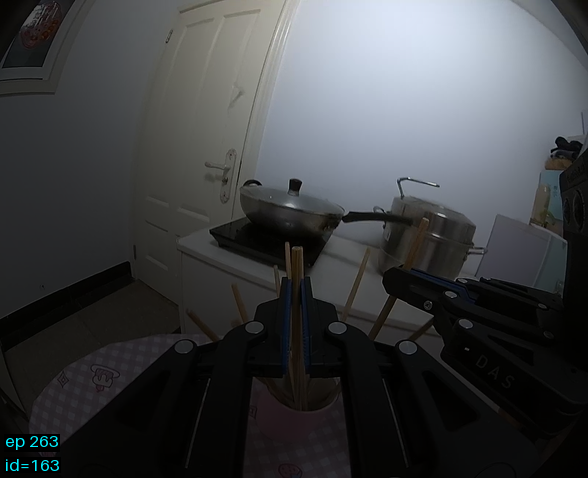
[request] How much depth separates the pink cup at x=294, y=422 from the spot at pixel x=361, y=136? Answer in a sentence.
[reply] From the viewpoint, the spot at pixel x=361, y=136 is farther than the pink cup at x=294, y=422 by approximately 64.7 cm.
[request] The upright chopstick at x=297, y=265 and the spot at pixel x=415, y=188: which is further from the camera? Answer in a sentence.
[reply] As for the upright chopstick at x=297, y=265 and the spot at pixel x=415, y=188, the farther away is the spot at pixel x=415, y=188.
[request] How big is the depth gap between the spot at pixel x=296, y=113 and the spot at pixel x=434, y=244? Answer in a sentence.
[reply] The distance from the camera to the spot at pixel x=296, y=113 minus the distance to the spot at pixel x=434, y=244 comes out to 37.6 cm.
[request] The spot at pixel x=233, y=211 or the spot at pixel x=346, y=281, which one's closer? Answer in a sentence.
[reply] Between the spot at pixel x=346, y=281 and the spot at pixel x=233, y=211, the one that comes first in depth is the spot at pixel x=346, y=281.
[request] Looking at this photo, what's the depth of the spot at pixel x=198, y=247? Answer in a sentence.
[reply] The z-distance from the camera to the spot at pixel x=198, y=247 is 54.2 cm.
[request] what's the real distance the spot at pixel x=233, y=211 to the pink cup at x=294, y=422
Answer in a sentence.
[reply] The real-world distance between the spot at pixel x=233, y=211 and the pink cup at x=294, y=422 is approximately 95.6 cm.
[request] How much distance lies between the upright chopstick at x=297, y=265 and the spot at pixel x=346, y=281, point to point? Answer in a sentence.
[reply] The upright chopstick at x=297, y=265 and the spot at pixel x=346, y=281 are 45.8 cm apart.
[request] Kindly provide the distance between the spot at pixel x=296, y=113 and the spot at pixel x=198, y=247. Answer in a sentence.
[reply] Between the spot at pixel x=296, y=113 and the spot at pixel x=198, y=247, the distance is 66.5 cm.
